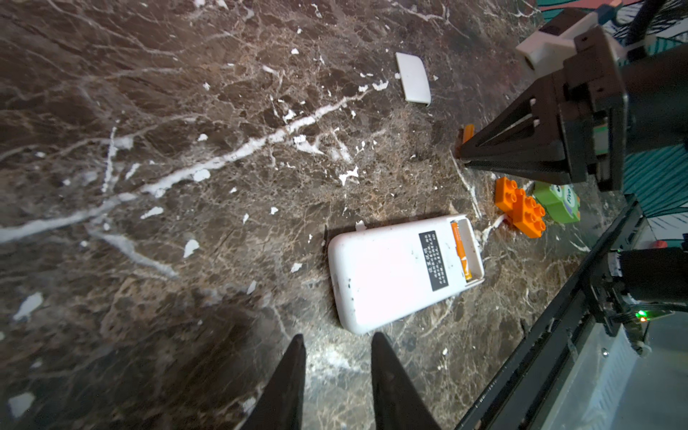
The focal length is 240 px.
<question>Placing a thin print of this photo face up on a lightbox and looking down, which side would the orange batteries appear on: right or left?
A) left
B) right</question>
<answer>B</answer>
<question>For the orange batteries to come early in a sideways sweep across the picture, which side should the sweep start on, left or right?
A) right
B) left</question>
<answer>A</answer>
